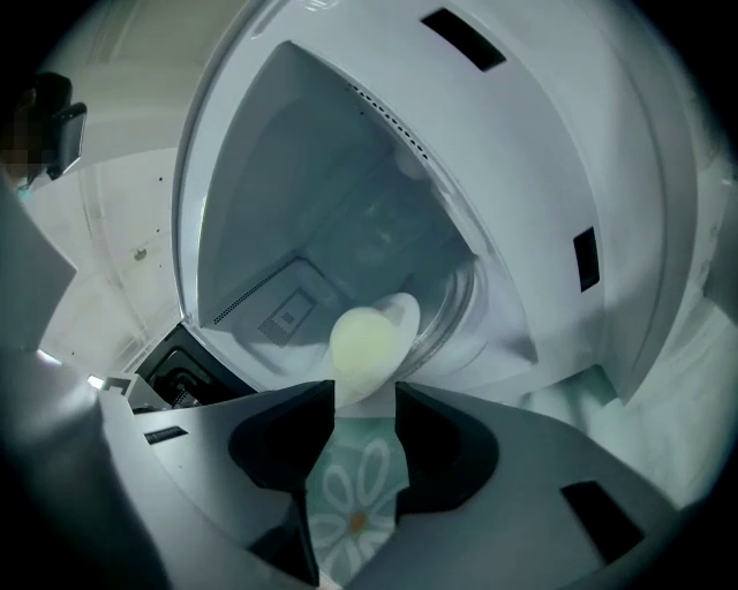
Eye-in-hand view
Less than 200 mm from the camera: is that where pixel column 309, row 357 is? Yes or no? no
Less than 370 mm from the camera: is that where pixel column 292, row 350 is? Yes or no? yes
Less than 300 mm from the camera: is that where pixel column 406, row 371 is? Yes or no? yes
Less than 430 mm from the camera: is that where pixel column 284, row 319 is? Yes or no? yes
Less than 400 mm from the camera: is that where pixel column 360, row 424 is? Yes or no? yes
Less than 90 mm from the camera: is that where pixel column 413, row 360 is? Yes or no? no
